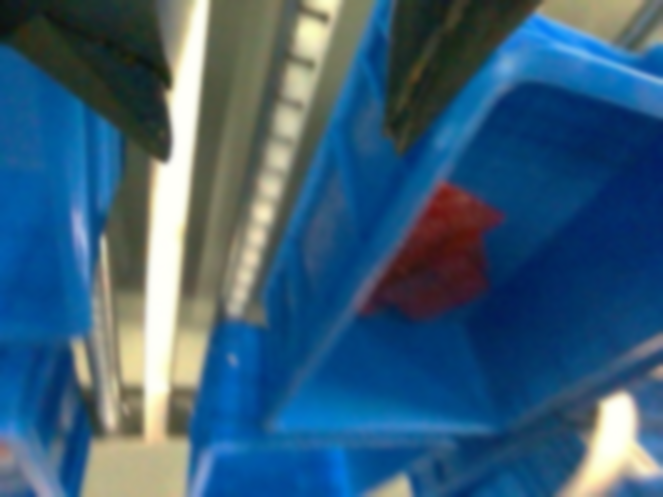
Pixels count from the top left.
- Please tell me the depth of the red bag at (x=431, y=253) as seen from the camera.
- Close to 475 mm.
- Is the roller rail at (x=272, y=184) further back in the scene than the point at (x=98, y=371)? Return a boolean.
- False
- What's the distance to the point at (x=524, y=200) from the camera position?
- It's roughly 461 mm from the lens.
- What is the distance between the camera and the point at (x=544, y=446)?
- It's about 624 mm away.
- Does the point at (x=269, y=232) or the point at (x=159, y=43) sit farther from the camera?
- The point at (x=269, y=232), by depth.
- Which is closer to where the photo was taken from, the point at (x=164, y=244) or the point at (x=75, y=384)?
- Looks like the point at (x=164, y=244).
